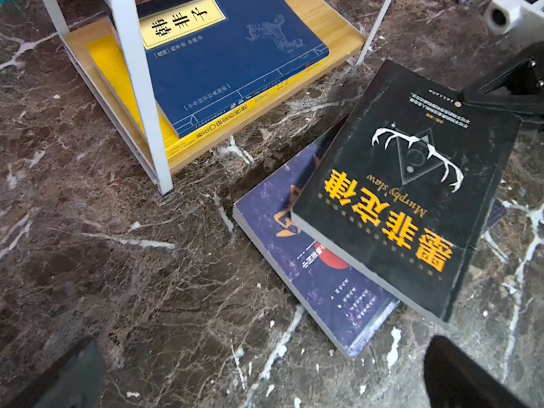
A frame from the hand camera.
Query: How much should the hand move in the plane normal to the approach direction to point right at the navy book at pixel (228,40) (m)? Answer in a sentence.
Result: The sideways and vertical offset from the gripper's axis to the navy book at pixel (228,40) is 0.033m to the left and 0.045m up.
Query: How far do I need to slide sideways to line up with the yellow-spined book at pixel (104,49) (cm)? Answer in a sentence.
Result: To line the gripper up with the yellow-spined book at pixel (104,49), it needs to move 15.5cm to the left.
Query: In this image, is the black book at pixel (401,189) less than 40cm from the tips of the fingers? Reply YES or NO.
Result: YES
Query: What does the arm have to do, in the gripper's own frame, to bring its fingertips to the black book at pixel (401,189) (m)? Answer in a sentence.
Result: The TCP reaches the black book at pixel (401,189) after a tool-frame translation of 0.125m to the right, 0.060m down and 0.191m forward.
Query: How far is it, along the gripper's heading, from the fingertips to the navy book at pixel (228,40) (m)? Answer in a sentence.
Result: Ignoring sideways offset, the navy book at pixel (228,40) is ahead of the fingertips along the gripper's axis by 0.292m.
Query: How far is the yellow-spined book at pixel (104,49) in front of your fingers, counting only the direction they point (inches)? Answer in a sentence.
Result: The approach depth from the fingertips to the yellow-spined book at pixel (104,49) is about 11.0in.
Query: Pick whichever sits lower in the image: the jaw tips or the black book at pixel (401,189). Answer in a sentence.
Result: In the image, the jaw tips appear lower than the black book at pixel (401,189).
